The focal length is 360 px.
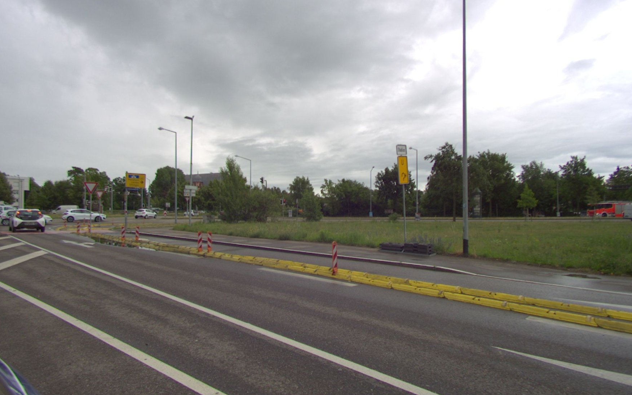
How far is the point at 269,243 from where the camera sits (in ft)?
50.8

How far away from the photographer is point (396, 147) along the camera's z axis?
11.7 meters

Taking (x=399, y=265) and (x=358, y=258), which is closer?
(x=399, y=265)

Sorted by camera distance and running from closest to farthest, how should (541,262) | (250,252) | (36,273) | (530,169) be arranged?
(36,273) → (541,262) → (250,252) → (530,169)

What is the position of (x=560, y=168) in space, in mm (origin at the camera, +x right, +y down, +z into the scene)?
(52130, -6004, 78859)

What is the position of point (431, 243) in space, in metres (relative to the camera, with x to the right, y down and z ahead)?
(3.81, 1.49, 12.04)

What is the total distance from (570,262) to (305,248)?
8200 mm

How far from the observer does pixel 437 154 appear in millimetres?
49226

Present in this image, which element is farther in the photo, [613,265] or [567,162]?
[567,162]

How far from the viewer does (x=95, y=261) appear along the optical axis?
9774 millimetres

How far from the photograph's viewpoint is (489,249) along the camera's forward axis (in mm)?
11184

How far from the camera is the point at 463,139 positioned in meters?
11.1

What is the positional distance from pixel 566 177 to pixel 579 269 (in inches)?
3239

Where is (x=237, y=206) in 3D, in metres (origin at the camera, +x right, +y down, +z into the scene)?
(-7.13, 0.81, 32.32)

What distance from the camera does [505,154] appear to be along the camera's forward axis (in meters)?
74.9

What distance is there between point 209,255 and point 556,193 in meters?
87.6

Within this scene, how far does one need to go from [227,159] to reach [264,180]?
1832 cm

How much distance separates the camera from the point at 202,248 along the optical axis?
14322 millimetres

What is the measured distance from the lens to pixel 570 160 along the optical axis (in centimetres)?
7880

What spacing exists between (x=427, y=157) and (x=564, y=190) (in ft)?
155

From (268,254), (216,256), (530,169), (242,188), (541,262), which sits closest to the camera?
(541,262)

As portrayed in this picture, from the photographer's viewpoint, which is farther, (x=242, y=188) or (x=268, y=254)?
(x=242, y=188)

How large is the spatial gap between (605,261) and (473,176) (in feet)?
133
